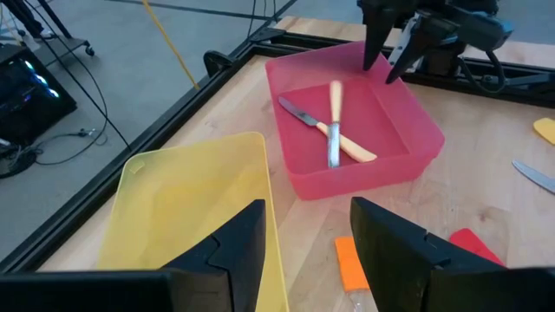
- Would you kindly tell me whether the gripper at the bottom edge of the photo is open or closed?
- The gripper is open.
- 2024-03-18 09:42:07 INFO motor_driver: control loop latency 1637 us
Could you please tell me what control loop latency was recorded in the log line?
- 1637 us
- If the gripper moves 10 centimetres in the direction it points, is it still short of the yellow bin at column 187, row 199, or not? Answer yes or no.
- yes
- Do we move right or left to line up with the yellow bin at column 187, row 199?
- left
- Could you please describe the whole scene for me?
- A light wooden work surface with a dark metal edge holds a yellow bin and a pink bin, and the pink one has two knives with pale handles inside. A few other items, including orange and red objects and a metal blade, lie on the table, and another robot gripper is visible near the top. Below the table is a grey floor with some cables and dark equipment.
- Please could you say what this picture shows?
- It shows a robot workspace seen from a gripper's camera, with coloured bins and utensils on a wooden table.
